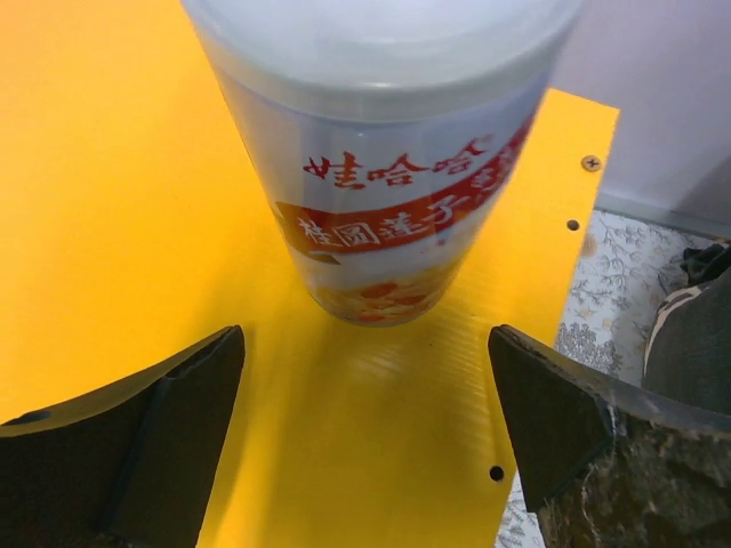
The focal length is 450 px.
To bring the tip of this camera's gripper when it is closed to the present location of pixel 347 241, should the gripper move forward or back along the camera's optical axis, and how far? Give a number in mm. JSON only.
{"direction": "back", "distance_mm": 53}

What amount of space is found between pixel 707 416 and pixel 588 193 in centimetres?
13.2

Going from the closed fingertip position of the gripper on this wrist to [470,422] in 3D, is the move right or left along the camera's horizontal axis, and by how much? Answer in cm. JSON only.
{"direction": "right", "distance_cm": 3.6}

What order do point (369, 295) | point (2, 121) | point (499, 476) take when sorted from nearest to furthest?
point (369, 295)
point (499, 476)
point (2, 121)

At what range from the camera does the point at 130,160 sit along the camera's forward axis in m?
0.193

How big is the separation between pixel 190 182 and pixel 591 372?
0.547ft

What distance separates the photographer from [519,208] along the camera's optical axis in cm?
18.5

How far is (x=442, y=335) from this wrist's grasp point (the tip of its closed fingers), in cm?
3.3

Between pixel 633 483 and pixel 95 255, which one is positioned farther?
pixel 95 255

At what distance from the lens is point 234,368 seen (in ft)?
0.455

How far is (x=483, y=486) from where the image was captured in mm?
148

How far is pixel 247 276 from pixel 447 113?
128 mm

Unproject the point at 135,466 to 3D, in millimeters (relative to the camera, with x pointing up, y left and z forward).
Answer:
(-34, 43, 81)

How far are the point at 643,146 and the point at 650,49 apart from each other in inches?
5.21

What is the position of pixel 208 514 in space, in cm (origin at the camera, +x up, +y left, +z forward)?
(-7.7, 5.3, 14.5)

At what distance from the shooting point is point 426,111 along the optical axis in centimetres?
6.2

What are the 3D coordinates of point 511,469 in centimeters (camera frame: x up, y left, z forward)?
(-6.4, -4.8, 15.0)

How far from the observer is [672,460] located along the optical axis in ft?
0.197

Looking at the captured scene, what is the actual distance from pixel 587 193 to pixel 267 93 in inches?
6.51

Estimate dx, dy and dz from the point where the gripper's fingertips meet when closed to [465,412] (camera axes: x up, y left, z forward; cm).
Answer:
(-2.8, -3.4, 0.7)

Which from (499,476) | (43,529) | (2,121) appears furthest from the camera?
(2,121)

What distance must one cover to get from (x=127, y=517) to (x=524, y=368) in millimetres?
94

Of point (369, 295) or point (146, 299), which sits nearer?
point (369, 295)

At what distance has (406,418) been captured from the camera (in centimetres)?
15.6

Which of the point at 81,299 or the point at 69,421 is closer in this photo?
the point at 69,421

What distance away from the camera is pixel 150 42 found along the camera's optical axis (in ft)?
0.715

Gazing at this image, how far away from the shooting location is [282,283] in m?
0.173
